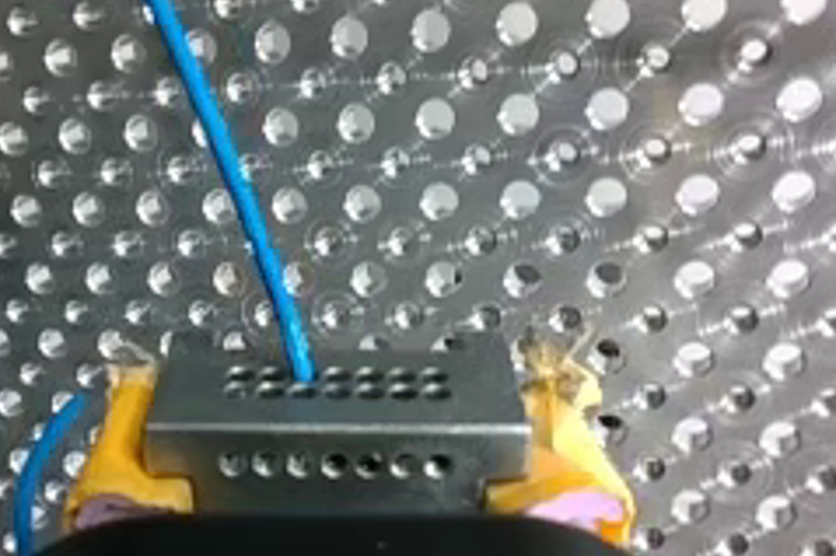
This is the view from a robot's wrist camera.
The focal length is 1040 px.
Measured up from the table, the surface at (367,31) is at 0.0 cm.
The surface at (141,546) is 18.4 cm above the table.
